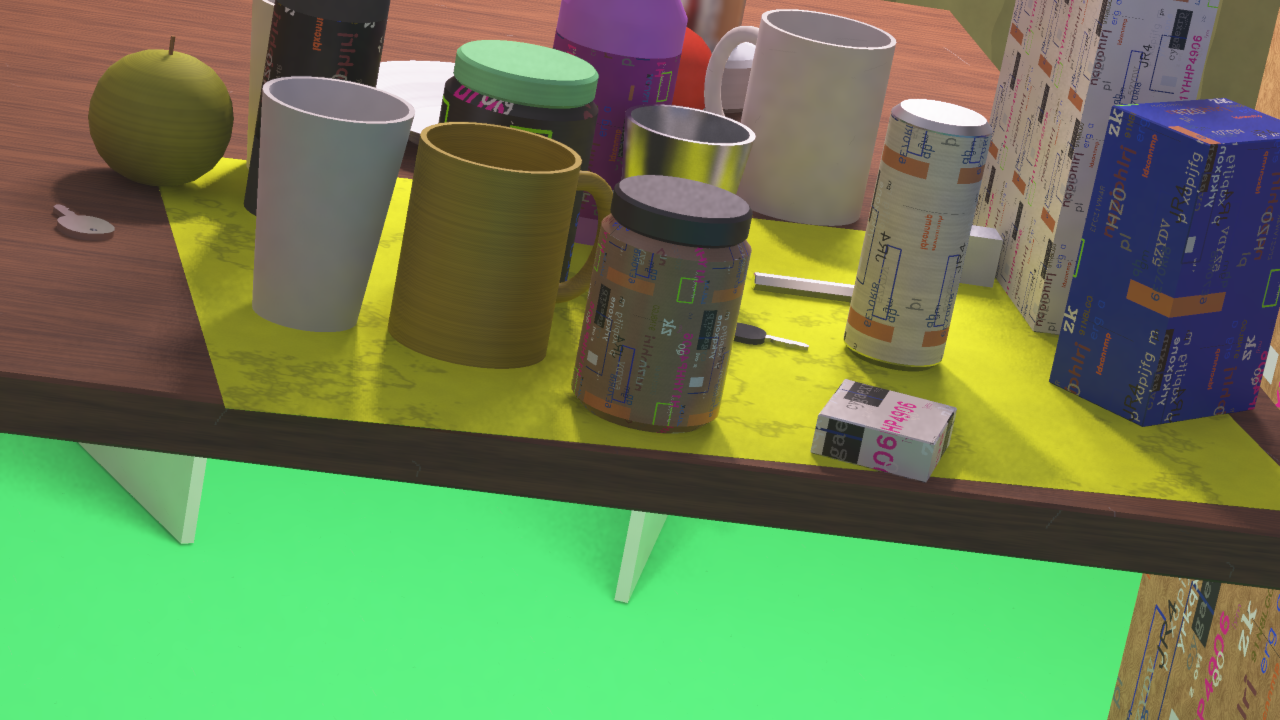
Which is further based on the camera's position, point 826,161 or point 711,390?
point 826,161

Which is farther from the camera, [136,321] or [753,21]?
[753,21]

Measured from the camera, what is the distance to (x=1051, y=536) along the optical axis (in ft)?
5.90

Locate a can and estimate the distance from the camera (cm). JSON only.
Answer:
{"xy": [917, 234], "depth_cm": 192.0}

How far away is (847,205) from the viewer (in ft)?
7.18

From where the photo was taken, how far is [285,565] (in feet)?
12.23

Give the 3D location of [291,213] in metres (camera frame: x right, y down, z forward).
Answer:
(-0.168, -0.071, 1.812)

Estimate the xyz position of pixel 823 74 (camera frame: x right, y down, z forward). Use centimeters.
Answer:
(10.5, -16.4, 215.1)

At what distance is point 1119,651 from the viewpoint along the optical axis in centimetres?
392.0

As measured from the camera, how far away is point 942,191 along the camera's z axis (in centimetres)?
191.3

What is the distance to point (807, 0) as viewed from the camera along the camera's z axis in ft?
9.01

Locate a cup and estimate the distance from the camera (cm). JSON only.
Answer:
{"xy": [323, 197], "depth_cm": 180.6}

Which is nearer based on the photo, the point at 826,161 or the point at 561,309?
the point at 561,309

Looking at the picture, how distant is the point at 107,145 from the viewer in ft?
6.53

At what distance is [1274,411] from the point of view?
200.0 cm

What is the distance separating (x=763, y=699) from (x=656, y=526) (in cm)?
35.6

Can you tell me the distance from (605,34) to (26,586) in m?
1.69

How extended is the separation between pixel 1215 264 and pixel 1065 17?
0.696 feet

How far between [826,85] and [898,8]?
2.092 ft
